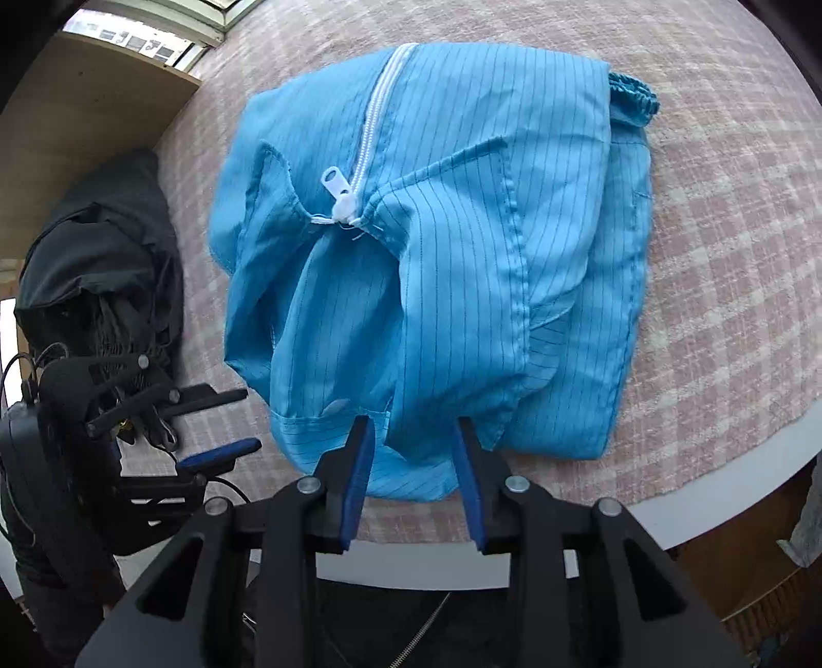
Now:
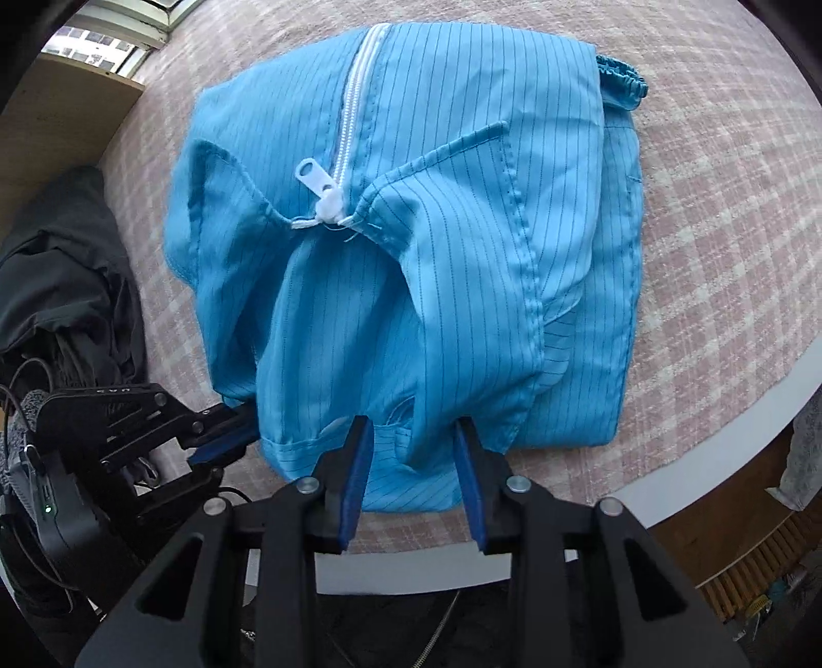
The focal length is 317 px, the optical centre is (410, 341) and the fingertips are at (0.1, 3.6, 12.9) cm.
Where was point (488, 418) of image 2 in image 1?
[471, 410]
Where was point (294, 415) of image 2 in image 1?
[300, 393]
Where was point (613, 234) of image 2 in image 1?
[614, 247]
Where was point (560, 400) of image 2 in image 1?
[549, 406]
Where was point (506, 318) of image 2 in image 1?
[489, 319]
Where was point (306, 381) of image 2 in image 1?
[314, 363]
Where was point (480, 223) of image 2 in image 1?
[473, 229]
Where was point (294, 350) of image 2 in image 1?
[305, 334]
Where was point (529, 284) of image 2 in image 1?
[517, 289]
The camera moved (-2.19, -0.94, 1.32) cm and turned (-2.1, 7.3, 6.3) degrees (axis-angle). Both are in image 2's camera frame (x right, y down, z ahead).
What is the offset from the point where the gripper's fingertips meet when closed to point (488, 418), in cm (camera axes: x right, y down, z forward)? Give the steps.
Match in image 1: (471, 410)
Lens distortion: small
With the camera's turn undone = (471, 410) rotated by (2.1, -7.3, -6.3) degrees = (436, 392)
Parallax in x = 436 − 488 = -52 px
Pixels from centre = 436 − 410 = 26 px
Depth = (focal length × move right − pixels from centre × move ahead) ÷ parallax = (317 × (-2.19) − 26 × 1.32) ÷ (-52) = (-694.23 − 34.32) ÷ (-52) = -728.55 ÷ (-52) = 14.0 cm
Right of the camera ≈ 3.6 cm
Down from the camera ≈ 3.5 cm
Offset = (right, down, depth) − fingertips = (3.6, 3.5, 14.0) − (0.1, 3.6, 12.9) = (3.5, -0.1, 1.1) cm
Would the fingertips close on that exact spot? maybe
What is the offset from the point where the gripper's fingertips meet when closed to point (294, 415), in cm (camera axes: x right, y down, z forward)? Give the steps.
Match in image 1: (300, 393)
Lens distortion: small
With the camera's turn undone = (300, 393) rotated by (2.1, -7.3, -6.3) degrees = (260, 398)
Parallax in x = 260 − 294 = -34 px
Pixels from centre = 260 − 410 = -150 px
Depth = (focal length × move right − pixels from centre × move ahead) ÷ parallax = (317 × (-2.19) − (-150) × 1.32) ÷ (-34) = (-694.23 − (-198)) ÷ (-34) = -496.23 ÷ (-34) = 14.6 cm
Right of the camera ≈ -5.7 cm
Down from the camera ≈ 3.7 cm
Offset = (right, down, depth) − fingertips = (-5.7, 3.7, 14.6) − (0.1, 3.6, 12.9) = (-5.8, 0.1, 1.7) cm
Would the fingertips close on that exact spot? no
